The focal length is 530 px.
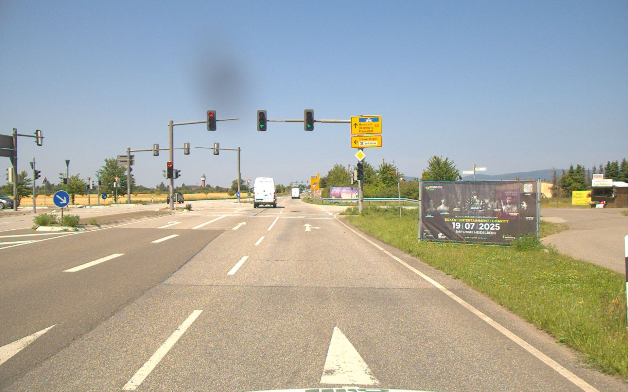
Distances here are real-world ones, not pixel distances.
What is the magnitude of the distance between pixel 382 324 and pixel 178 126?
35.0m

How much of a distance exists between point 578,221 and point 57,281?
2961cm

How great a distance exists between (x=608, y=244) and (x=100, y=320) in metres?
17.1

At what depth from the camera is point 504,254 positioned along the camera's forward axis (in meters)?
12.6

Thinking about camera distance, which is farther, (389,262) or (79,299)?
(389,262)

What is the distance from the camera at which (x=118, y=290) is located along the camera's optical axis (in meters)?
8.20

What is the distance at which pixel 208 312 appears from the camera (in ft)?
22.3

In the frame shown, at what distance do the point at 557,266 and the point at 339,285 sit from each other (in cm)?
496

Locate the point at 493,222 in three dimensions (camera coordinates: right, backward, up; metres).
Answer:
(5.08, -15.39, -0.84)

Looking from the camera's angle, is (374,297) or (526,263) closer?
(374,297)

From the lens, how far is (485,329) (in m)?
6.12

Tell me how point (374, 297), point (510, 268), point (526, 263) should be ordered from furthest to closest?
point (526, 263) → point (510, 268) → point (374, 297)

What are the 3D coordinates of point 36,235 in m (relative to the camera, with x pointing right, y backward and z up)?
(-9.37, -17.51, -1.34)

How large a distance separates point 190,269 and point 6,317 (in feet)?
14.5

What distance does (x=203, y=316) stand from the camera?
665 cm

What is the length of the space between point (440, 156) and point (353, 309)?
64.0m

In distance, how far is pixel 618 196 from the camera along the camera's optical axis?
179ft

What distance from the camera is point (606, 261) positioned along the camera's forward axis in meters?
13.0

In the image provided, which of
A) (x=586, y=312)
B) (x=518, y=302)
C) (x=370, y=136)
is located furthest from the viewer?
(x=370, y=136)

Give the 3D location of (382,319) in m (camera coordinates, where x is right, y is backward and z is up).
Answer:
(0.78, -6.53, -1.50)

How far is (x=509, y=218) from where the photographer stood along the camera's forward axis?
15175 millimetres

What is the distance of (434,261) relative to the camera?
11798 mm

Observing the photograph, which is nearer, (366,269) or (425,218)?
(366,269)
